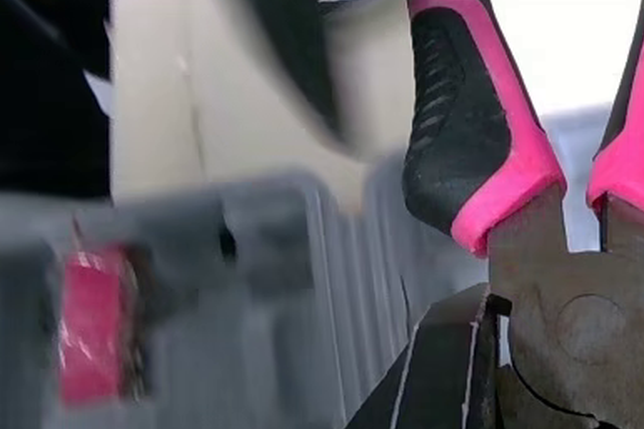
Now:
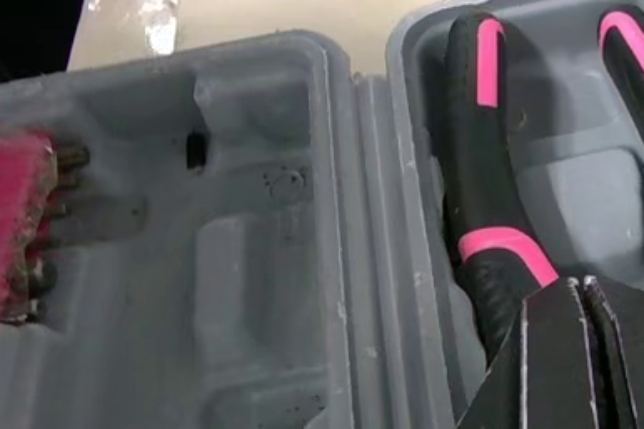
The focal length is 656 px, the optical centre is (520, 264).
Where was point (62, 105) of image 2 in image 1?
[130, 231]
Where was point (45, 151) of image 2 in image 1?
[125, 266]
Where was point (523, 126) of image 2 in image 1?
hidden
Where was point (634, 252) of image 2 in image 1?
hidden
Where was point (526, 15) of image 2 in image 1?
hidden
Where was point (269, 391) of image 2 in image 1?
out of view
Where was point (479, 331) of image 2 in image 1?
hidden
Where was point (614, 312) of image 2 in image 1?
on the gripper
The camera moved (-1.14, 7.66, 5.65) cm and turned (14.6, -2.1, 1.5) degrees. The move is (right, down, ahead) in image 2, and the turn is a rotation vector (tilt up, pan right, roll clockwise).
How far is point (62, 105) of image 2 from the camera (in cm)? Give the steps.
In image 1: (130, 231)
Lens distortion: small
Corrected for the turn = (130, 231) rotated by (-14.6, 2.1, -1.5) degrees = (155, 409)
Shift in y = 409 − 105 = 304 px
Pixels from centre = 409 − 264 = 145 px
Depth = (focal length × move down − pixels from centre × move ahead) / shift = (656 × 7.66 − 145 × 5.65) / 304 = (5024.96 − 819.25) / 304 = 4205.71 / 304 = 13.8 cm
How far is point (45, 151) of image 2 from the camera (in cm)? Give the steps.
In image 1: (125, 266)
Lens distortion: small
Corrected for the turn = (125, 266) rotated by (-14.6, 2.1, -1.5) degrees = (146, 446)
Shift in y = 446 − 151 = 295 px
Pixels from centre = 446 − 264 = 182 px
Depth = (focal length × move down − pixels from centre × move ahead) / shift = (656 × 7.66 − 182 × 5.65) / 295 = (5024.96 − 1028.3) / 295 = 3996.66 / 295 = 13.5 cm
